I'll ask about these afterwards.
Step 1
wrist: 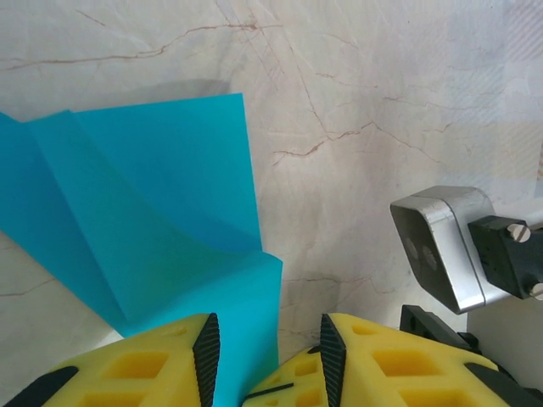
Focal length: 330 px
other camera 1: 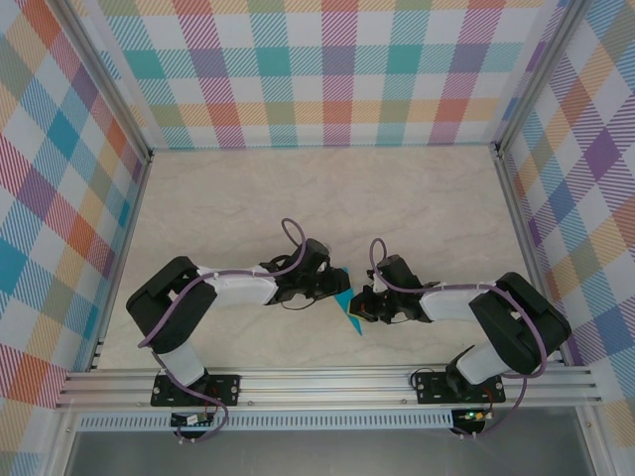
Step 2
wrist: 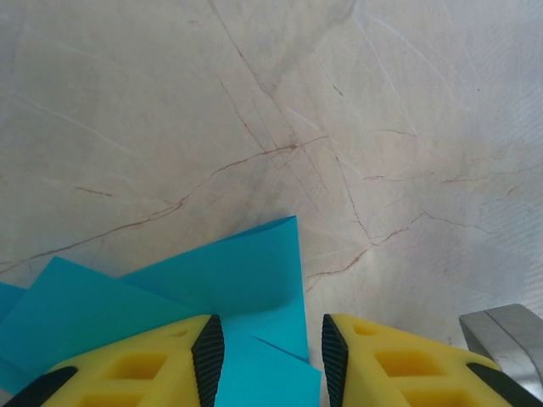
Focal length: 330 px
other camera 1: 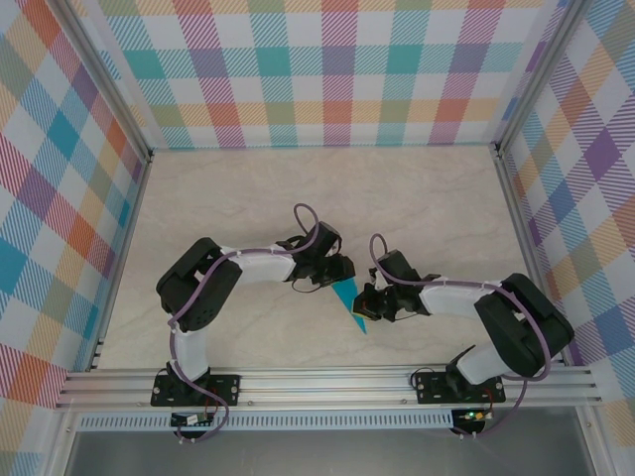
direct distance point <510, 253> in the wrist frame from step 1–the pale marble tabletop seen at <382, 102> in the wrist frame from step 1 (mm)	102
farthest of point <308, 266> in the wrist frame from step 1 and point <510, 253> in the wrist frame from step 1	point <308, 266> in the wrist frame from step 1
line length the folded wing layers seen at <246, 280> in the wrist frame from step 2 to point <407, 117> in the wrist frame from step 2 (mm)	85
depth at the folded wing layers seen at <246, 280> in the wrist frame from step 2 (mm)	94
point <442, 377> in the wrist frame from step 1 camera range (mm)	58
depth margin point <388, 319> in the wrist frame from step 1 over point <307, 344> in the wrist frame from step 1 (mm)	52
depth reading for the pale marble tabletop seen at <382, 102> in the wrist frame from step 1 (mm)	174
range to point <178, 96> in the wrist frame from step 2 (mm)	74
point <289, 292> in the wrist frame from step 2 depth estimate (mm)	105
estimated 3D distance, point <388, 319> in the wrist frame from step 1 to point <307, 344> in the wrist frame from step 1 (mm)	78
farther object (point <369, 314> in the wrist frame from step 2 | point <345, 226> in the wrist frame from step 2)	point <369, 314> in the wrist frame from step 2
